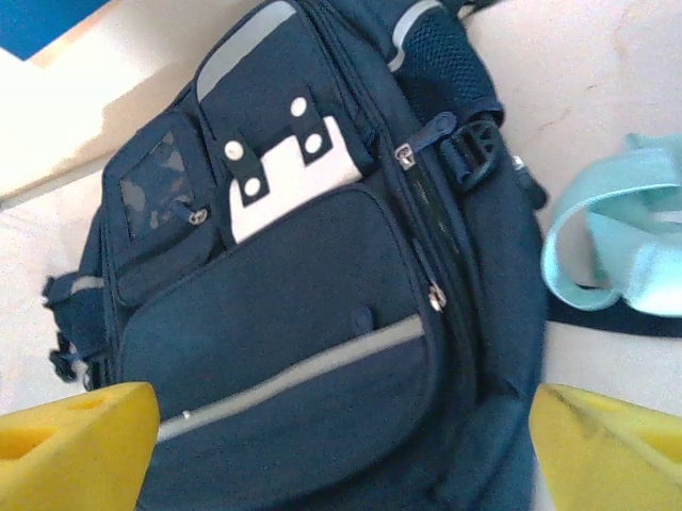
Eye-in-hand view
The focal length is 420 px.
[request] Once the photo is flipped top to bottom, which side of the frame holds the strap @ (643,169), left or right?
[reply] right
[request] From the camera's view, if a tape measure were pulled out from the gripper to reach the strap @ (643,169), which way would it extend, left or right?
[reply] right
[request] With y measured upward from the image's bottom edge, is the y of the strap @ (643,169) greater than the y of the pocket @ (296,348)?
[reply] yes
